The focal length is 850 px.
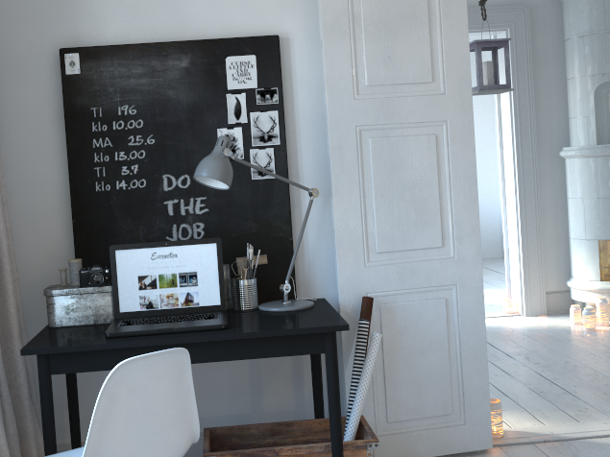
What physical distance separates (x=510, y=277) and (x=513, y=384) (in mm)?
2435

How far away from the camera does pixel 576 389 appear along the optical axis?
4830 mm

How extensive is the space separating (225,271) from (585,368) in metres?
2.76

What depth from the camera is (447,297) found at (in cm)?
379

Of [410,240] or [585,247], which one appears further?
[585,247]

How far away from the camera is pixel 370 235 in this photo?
3686 millimetres

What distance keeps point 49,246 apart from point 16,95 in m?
0.67

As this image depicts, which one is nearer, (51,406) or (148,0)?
(51,406)

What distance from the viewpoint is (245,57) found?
367cm

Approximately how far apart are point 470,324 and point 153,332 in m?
1.49

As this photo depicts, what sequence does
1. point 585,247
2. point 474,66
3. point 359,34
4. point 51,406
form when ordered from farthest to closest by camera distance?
point 585,247 > point 474,66 > point 359,34 > point 51,406

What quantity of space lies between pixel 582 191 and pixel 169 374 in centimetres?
488

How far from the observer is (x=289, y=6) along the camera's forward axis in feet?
12.2

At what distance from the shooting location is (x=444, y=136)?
375 centimetres

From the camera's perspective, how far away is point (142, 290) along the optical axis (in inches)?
132

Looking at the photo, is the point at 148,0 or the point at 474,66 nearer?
the point at 148,0

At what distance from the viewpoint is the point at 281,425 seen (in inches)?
139

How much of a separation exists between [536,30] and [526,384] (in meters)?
3.23

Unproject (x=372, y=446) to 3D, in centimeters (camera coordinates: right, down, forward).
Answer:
(25, 82, 325)

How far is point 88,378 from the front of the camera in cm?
373

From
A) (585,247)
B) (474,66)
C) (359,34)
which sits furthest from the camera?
(585,247)

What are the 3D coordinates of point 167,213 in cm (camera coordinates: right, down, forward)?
(-60, -6, 367)

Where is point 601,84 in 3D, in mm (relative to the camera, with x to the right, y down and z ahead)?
(2231, -1092, 6545)
